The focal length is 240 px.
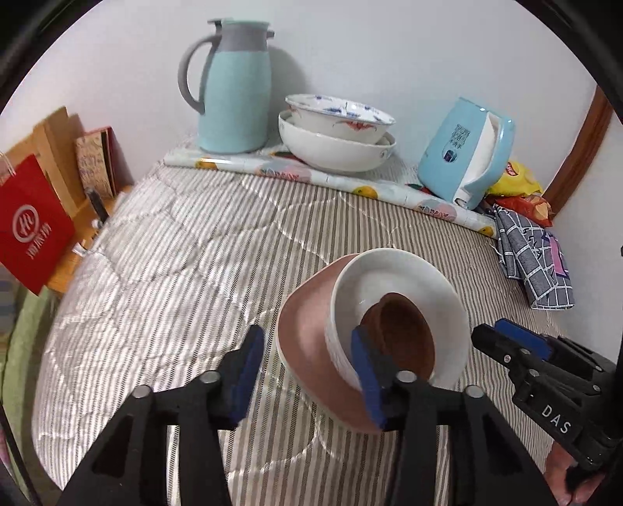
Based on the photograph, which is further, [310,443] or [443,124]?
[443,124]

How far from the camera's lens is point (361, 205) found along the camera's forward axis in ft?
1.097

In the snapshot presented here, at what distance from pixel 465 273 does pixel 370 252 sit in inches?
8.61

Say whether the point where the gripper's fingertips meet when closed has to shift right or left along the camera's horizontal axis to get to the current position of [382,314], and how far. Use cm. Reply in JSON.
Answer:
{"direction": "right", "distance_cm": 5.1}

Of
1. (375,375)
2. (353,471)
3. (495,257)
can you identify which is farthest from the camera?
(495,257)

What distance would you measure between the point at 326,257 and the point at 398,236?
0.113 m

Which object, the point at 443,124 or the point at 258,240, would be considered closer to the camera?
the point at 258,240

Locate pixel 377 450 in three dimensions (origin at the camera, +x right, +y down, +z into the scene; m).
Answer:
(0.061, 0.157, 0.160)

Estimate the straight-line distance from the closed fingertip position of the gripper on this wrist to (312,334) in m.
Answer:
0.045

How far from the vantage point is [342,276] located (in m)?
0.157

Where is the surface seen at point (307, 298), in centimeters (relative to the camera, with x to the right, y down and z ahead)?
(0.0, 2.2, 19.2)

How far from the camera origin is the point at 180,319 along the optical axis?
203 millimetres

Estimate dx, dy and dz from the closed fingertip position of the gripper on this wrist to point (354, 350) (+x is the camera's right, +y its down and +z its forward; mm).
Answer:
(22, 3, -24)

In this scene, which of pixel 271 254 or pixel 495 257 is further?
pixel 495 257

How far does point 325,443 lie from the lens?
0.161 meters

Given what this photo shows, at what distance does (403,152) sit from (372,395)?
52.4cm

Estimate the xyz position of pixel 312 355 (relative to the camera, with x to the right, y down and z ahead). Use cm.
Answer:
(0.3, 6.1, 16.4)

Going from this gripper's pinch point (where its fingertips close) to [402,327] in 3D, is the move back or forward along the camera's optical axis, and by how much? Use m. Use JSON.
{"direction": "forward", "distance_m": 0.033}

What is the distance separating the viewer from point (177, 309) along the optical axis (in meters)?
0.208

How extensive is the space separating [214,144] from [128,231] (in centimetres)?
20.0

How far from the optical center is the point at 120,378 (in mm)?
156

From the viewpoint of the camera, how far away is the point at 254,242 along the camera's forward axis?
267 mm

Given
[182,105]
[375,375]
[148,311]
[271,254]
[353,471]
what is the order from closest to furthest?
[375,375] < [353,471] < [148,311] < [271,254] < [182,105]

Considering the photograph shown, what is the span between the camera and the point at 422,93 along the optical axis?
33.9 cm

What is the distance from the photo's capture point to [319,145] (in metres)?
0.288

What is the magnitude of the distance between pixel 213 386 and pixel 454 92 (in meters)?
0.576

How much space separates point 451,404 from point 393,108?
50.5cm
